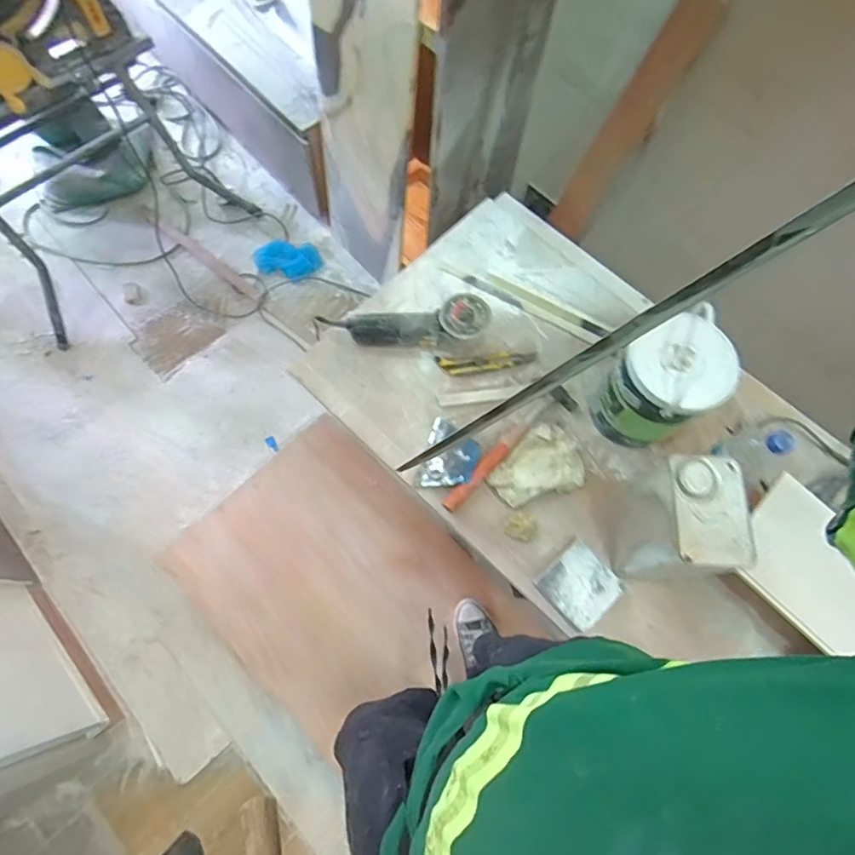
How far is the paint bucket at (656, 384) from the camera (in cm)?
92.1
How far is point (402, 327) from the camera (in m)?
0.979
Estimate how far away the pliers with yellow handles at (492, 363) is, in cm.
104.1
